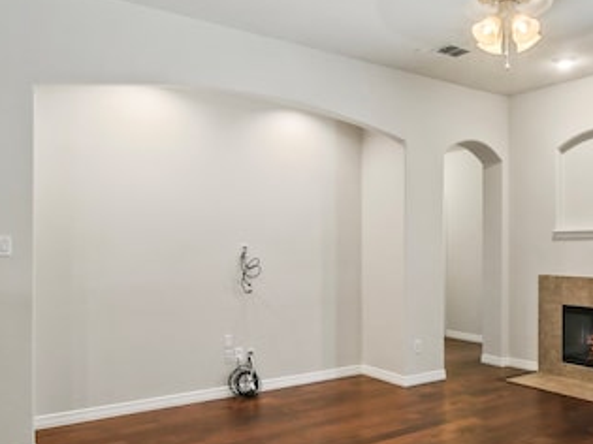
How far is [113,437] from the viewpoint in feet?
14.4

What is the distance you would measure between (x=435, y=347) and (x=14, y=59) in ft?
14.1

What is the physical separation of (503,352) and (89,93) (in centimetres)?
489

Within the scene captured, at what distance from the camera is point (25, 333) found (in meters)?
4.08

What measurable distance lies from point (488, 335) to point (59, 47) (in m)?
5.06

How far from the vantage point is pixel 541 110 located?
19.7ft

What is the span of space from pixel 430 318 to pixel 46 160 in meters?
3.67

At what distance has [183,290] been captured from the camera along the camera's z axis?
5.30 meters

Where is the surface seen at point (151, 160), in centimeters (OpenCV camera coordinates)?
(-118, -51, 522)

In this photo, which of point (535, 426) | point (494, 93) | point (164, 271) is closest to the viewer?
point (535, 426)

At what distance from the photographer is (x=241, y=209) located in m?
5.60

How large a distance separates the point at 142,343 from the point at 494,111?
14.3ft

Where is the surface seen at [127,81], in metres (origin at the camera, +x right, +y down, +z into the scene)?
(-1.16, -0.99, 4.44)

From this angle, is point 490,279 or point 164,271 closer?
point 164,271

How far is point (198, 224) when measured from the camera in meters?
5.40

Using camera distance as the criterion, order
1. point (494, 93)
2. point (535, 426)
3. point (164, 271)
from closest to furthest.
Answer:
1. point (535, 426)
2. point (164, 271)
3. point (494, 93)

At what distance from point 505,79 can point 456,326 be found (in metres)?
4.23

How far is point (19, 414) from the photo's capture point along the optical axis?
13.2ft

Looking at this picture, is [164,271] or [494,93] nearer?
[164,271]

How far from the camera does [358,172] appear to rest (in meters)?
6.25

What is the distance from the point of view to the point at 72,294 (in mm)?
4880

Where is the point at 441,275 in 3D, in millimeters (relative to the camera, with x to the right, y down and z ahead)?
(1534, 564, 5809)
